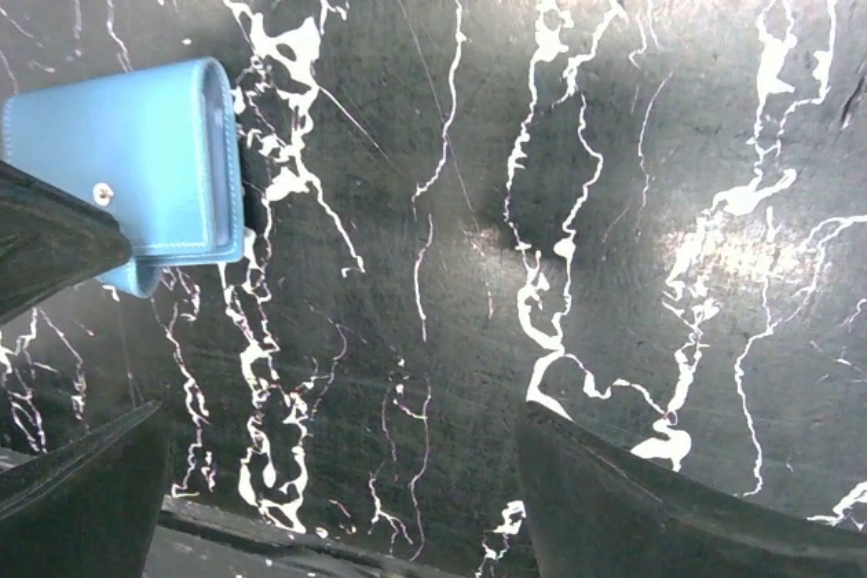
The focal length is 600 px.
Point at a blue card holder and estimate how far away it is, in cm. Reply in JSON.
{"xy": [125, 138], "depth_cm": 22.9}
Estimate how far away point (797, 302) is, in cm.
20.0
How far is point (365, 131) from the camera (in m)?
0.23
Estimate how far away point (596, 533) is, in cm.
9.8
